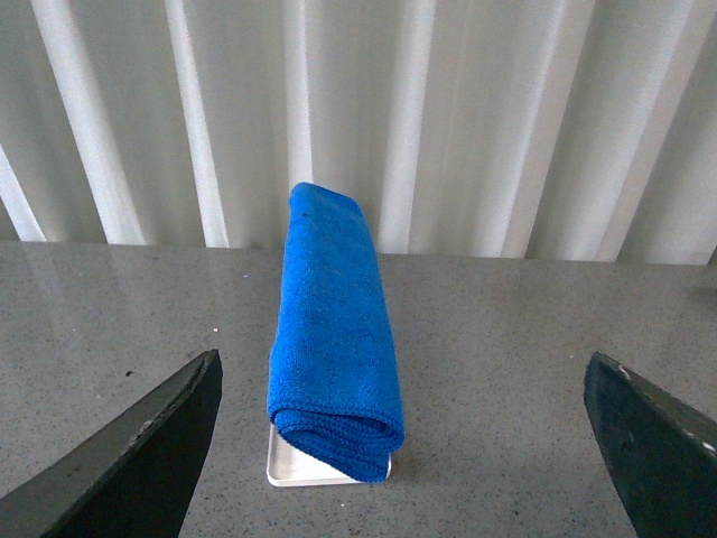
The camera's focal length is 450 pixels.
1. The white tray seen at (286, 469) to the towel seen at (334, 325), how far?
0.142 metres
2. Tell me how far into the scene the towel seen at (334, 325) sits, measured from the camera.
0.347 metres
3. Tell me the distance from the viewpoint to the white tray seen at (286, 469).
0.386 metres
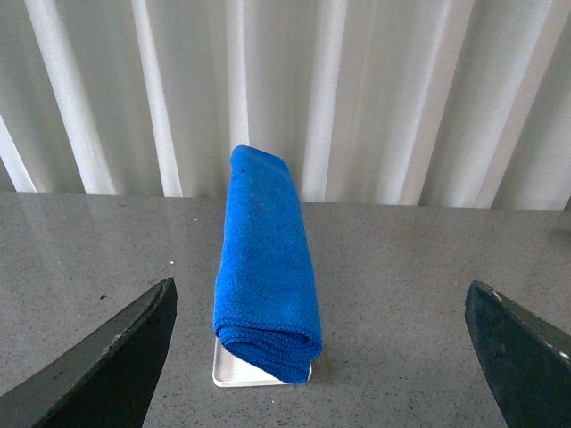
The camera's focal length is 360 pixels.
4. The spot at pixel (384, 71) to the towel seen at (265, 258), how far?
0.442 metres
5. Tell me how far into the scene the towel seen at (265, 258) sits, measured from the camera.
0.349 metres
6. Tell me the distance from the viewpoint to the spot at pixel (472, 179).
0.709 metres
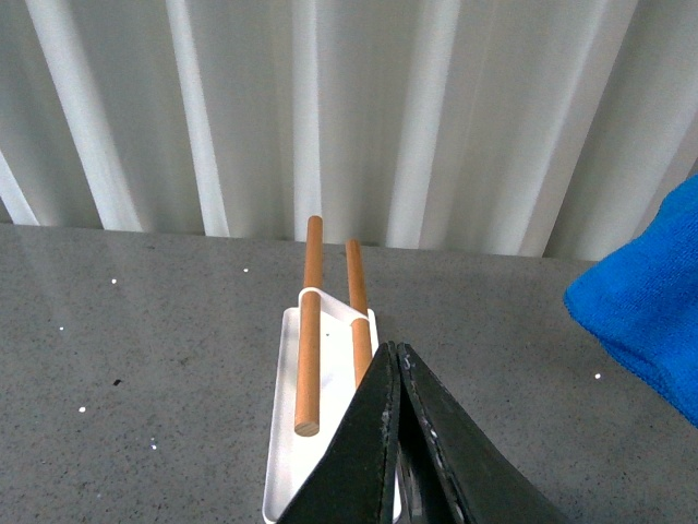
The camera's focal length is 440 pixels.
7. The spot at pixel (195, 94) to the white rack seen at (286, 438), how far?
0.410 metres
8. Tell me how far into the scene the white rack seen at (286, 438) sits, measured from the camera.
0.386 metres
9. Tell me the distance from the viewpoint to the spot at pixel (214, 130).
0.553 metres
